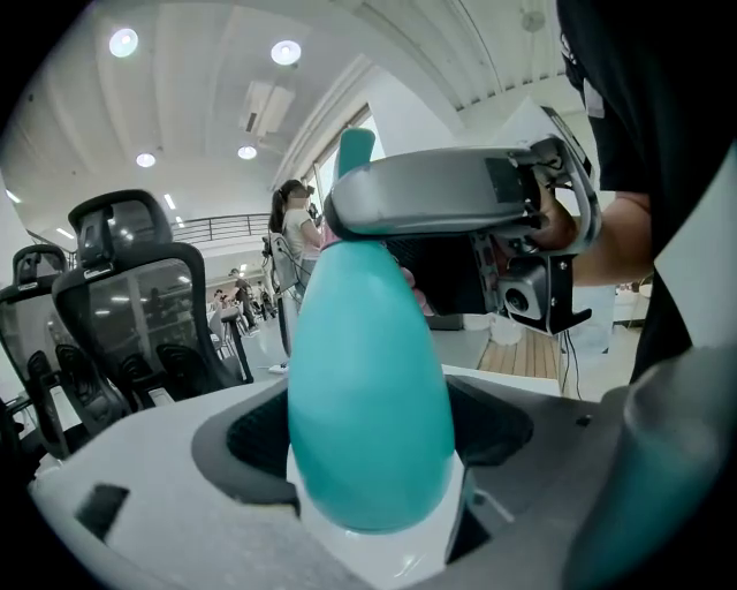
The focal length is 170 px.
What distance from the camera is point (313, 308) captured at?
87 millimetres

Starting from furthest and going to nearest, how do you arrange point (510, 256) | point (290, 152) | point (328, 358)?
point (290, 152) → point (510, 256) → point (328, 358)

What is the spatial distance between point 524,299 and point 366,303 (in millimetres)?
99

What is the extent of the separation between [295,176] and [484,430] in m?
6.26

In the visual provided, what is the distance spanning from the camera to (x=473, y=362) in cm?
117.4

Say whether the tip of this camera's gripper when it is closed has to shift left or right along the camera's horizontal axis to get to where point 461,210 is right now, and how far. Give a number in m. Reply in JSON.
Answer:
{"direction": "right", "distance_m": 0.023}

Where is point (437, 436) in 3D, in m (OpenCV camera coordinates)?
(0.033, 0.068, 0.066)

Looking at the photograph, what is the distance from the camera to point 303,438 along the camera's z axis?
2.75 inches

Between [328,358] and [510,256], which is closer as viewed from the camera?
[328,358]

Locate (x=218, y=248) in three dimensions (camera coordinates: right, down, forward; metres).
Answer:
(-4.327, -1.330, 3.990)

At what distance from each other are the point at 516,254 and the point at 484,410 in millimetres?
98

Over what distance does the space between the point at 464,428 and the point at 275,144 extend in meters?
6.19

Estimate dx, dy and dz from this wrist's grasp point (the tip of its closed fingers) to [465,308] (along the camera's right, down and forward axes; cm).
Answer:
(6.7, -4.3, 1.4)

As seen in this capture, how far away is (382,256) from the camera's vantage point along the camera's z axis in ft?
0.31

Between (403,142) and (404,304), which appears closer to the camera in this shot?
(404,304)

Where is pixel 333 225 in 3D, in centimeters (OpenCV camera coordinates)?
(-1.4, -2.7, 6.3)

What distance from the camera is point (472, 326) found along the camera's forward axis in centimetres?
162.8

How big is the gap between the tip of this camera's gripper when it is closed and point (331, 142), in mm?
5374

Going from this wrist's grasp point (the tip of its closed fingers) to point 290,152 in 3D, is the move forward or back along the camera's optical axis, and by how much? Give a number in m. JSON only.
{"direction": "forward", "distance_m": 3.604}

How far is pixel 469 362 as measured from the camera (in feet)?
3.91

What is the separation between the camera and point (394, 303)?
0.271 feet

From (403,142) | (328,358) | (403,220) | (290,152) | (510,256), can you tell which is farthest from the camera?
(290,152)

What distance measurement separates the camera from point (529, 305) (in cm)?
8.5

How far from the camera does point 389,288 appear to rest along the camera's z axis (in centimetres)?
8.5

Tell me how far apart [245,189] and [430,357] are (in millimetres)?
6484

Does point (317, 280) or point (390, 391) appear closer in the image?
point (390, 391)

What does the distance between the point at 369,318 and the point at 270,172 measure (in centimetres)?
683.9
